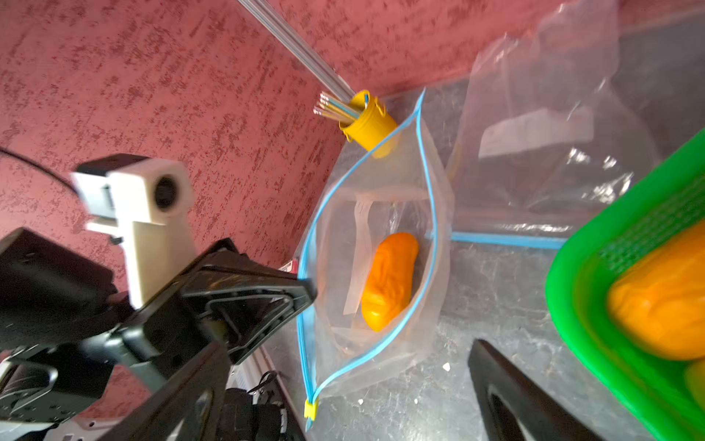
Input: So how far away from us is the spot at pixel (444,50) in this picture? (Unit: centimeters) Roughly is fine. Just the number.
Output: 51
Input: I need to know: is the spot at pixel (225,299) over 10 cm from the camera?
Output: Yep
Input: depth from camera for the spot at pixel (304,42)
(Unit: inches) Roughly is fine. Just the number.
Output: 27
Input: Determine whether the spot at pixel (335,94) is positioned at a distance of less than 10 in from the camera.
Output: Nope
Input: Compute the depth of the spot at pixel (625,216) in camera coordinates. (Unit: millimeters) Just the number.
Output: 191
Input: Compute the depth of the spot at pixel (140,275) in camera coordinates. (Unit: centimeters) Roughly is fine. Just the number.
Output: 15
